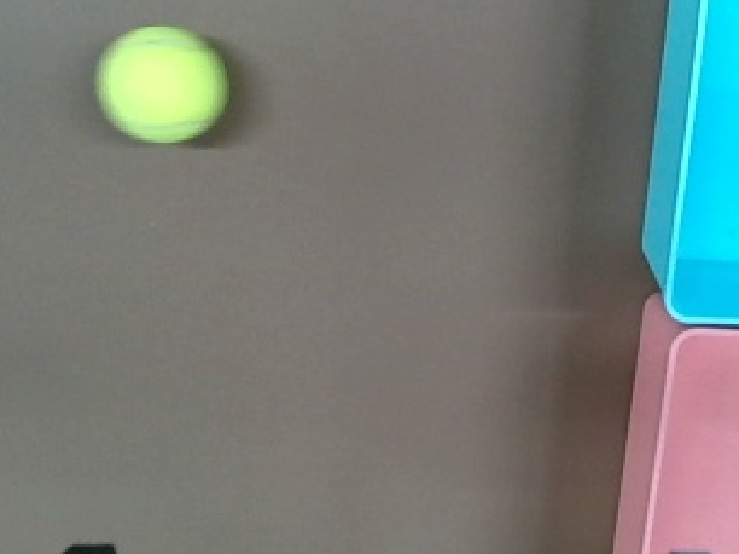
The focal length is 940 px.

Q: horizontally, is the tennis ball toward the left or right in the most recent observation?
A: left
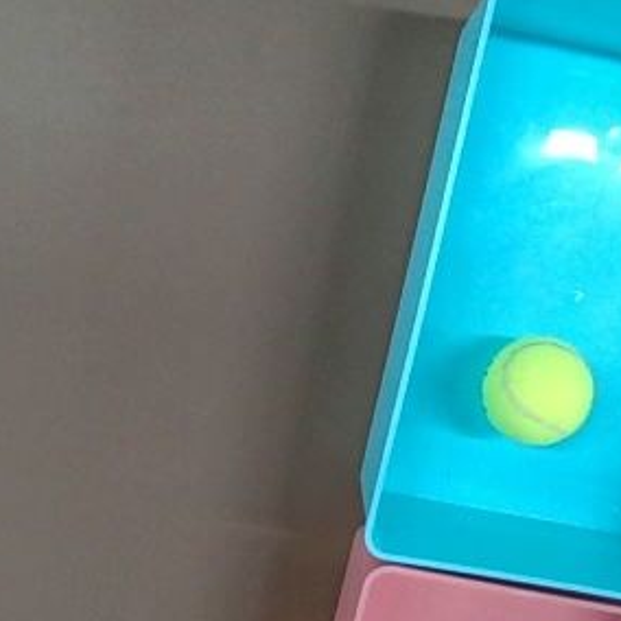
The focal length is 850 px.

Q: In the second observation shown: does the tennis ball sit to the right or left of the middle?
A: right
